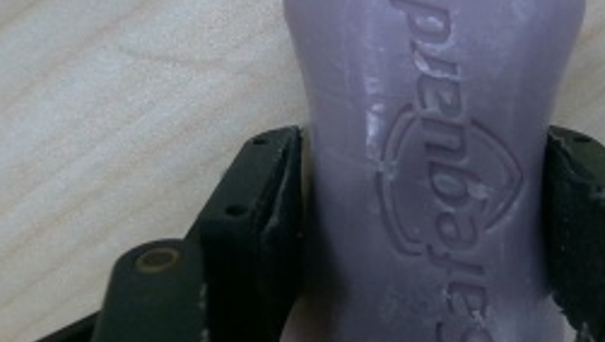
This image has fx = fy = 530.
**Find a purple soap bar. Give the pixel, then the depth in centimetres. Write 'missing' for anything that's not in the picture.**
(435, 138), 7.3 centimetres

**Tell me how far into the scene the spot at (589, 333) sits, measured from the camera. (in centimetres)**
The spot at (589, 333) is at a depth of 7.2 centimetres.

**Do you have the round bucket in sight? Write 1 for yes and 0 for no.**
0

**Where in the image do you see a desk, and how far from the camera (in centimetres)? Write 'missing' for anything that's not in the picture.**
(44, 20), 10.8 centimetres

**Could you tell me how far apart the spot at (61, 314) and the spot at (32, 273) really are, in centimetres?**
In the real scene, the spot at (61, 314) and the spot at (32, 273) are separated by 1.0 centimetres, point to point.

